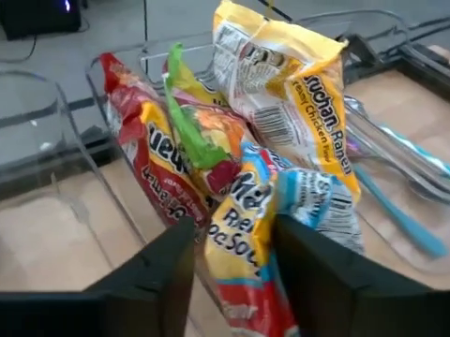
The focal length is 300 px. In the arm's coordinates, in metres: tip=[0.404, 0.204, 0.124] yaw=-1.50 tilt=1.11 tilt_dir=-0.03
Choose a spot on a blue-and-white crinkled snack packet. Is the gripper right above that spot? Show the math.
Blue-and-white crinkled snack packet: pixel (313, 202)
Spot straight below the gripper: (232, 224)
Offset right in the picture ≈ 0.024 m
Offset up in the picture ≈ 0.001 m
Picture right, in the arm's axes = (cos(yaw), sin(yaw)) = (cos(-1.50), sin(-1.50)) = (0.071, -0.997)
Picture up, in the arm's axes = (-sin(yaw), cos(yaw)) = (0.997, 0.071)
Move = offset right × picture right + offset up × picture up = 0.024 × (0.071, -0.997) + 0.001 × (0.997, 0.071) = (0.003, -0.024) m
Goal = tip + move = (0.404, 0.204) + (0.003, -0.024) = (0.407, 0.180) m
Length of the move = √(0.003² + (-0.024)²) = 0.024 m
Lined up (within 0.02 m)? 0.024 ≥ 0.02, so no
